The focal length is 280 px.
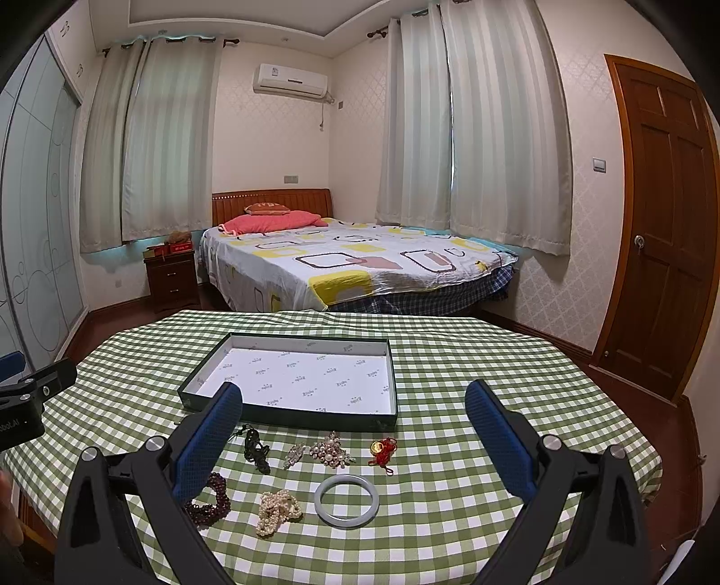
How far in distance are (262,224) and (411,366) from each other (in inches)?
79.74

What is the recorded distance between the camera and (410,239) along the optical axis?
5.597ft

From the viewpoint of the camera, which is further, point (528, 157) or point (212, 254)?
point (212, 254)

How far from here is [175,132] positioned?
67.22 inches

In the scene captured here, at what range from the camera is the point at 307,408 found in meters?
0.384

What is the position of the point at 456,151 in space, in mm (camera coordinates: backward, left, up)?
(-1621, -749, 1109)

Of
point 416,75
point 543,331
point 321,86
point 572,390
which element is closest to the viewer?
point 572,390

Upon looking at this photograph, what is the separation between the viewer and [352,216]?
279.3 cm

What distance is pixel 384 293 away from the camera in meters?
0.920

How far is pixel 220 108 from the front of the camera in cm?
195.2

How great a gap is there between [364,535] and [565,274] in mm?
1735

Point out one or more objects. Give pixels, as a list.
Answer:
- pale jade bangle [346, 500]
- wooden door [657, 224]

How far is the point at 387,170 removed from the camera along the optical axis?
2.140 m

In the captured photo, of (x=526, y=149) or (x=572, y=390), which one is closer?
(x=572, y=390)

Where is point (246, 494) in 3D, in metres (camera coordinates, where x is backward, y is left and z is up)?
(-0.238, 0.116, -0.206)

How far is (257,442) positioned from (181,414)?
0.146 metres

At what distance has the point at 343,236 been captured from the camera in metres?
1.713

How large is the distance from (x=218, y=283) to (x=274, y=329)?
4.673 feet
